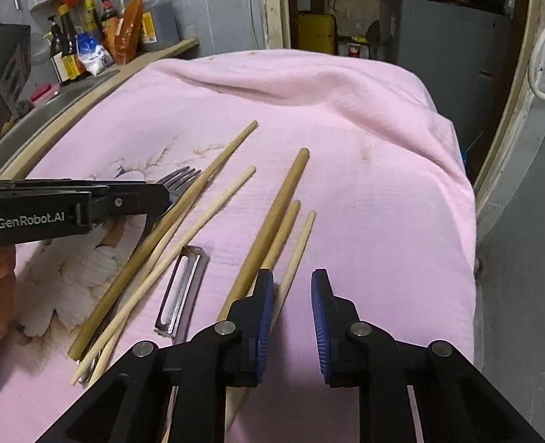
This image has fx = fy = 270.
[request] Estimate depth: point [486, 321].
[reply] 26.5 inches
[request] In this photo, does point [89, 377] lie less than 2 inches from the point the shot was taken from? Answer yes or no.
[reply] No
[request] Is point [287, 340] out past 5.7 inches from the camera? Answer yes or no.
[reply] No
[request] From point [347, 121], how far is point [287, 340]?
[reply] 7.5 inches
